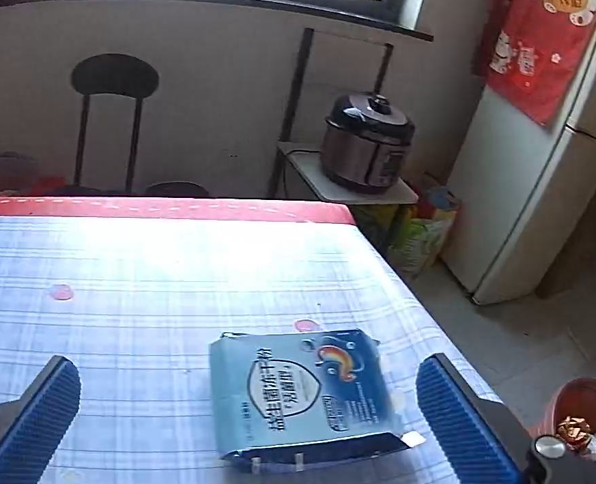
Tell me if the point at (89, 16) is beyond 200 centimetres from the camera. (yes/no)

No.

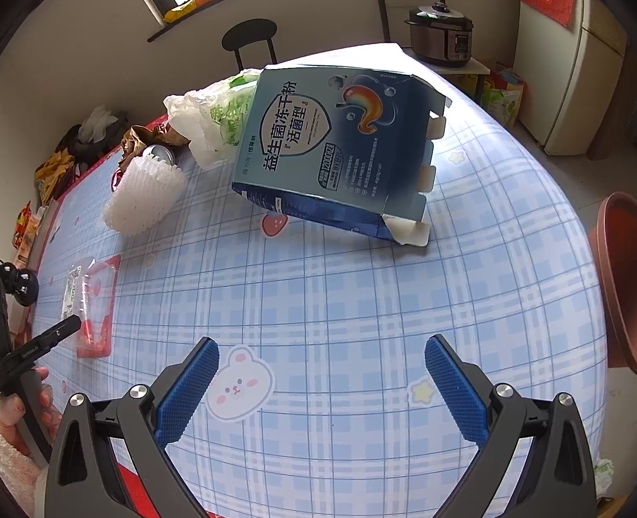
Tell me if the point at (261, 216) is beyond 15 centimetres from the camera. (yes/no)

Yes.

